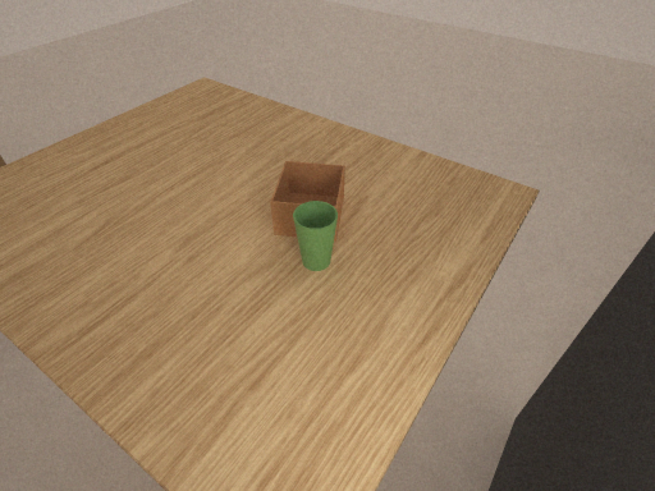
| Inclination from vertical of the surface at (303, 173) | 0° |
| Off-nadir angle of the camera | 46° |
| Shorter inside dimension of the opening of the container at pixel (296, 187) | 12 centimeters |
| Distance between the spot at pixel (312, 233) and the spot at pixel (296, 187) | 26 centimeters |
